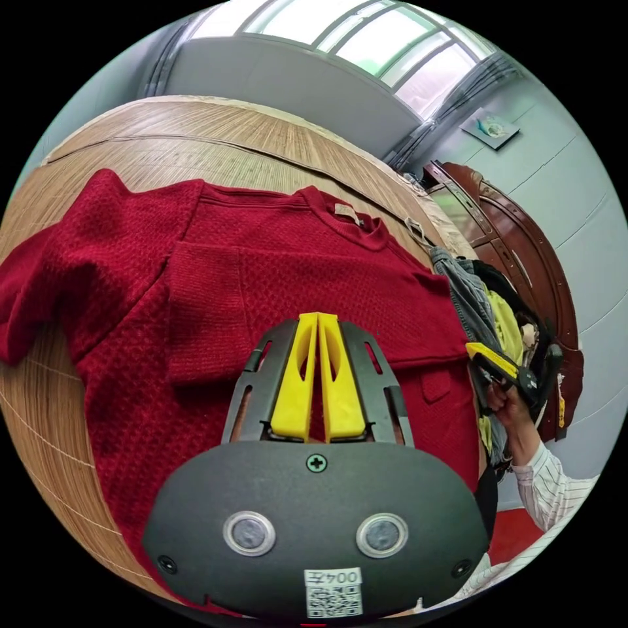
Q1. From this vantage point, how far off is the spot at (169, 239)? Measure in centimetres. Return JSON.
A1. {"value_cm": 13.6}

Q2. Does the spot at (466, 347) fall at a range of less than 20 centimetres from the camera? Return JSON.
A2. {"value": false}

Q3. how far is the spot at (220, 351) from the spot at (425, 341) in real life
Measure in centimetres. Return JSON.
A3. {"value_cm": 30.3}

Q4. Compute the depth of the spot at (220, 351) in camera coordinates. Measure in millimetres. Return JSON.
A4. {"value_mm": 123}

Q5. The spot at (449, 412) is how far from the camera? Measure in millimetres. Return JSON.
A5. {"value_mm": 257}

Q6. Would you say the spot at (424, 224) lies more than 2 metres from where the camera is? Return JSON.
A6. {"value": false}

